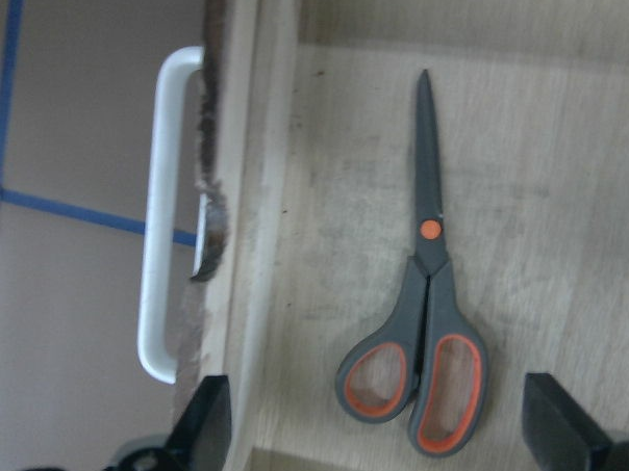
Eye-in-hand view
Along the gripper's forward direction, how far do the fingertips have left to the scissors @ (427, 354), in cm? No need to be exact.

9 cm.

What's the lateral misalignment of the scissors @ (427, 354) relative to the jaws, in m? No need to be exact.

Right by 0.03 m.

